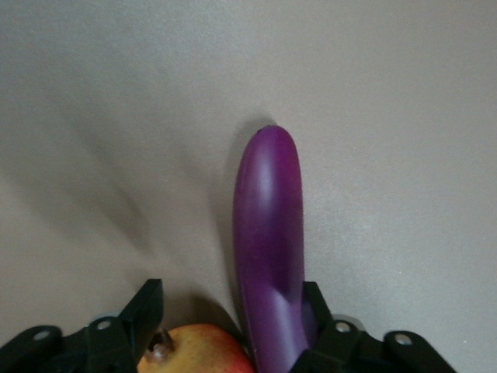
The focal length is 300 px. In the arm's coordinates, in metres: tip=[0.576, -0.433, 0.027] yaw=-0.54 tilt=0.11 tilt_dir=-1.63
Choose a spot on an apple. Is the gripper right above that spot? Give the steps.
Apple: at (198, 351)
Where the gripper would land: (232, 279)
Offset right in the image ≈ -0.018 m
Offset up in the image ≈ -0.022 m
Image right, in the arm's axes = (cos(yaw), sin(yaw)) = (cos(-0.54), sin(-0.54)) = (0.858, -0.514)
Image up, in the arm's axes = (-sin(yaw), cos(yaw)) = (0.514, 0.858)
Move = offset right * image right + offset up * image up = -0.018 * (0.858, -0.514) + (-0.022) * (0.514, 0.858) = (-0.027, -0.010) m
Goal = tip + move = (0.576, -0.433) + (-0.027, -0.010) = (0.549, -0.443) m
Distance to move = sqrt((-0.027)^2 + (-0.010)^2) = 0.029 m
Lined up (within 0.02 m)? 0.029 >= 0.02, so no
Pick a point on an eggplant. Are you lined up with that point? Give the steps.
Eggplant: at (268, 233)
Where the gripper would land: (232, 279)
Offset right in the image ≈ 0.020 m
Offset up in the image ≈ 0.043 m
Image right, in the arm's axes = (cos(yaw), sin(yaw)) = (cos(-0.54), sin(-0.54)) = (0.858, -0.514)
Image up, in the arm's axes = (-sin(yaw), cos(yaw)) = (0.514, 0.858)
Move = offset right * image right + offset up * image up = 0.020 * (0.858, -0.514) + 0.043 * (0.514, 0.858) = (0.039, 0.027) m
Goal = tip + move = (0.576, -0.433) + (0.039, 0.027) = (0.615, -0.406) m
Distance to move = sqrt(0.039^2 + 0.027^2) = 0.047 m
Lined up (within 0.02 m)? 0.047 >= 0.02, so no
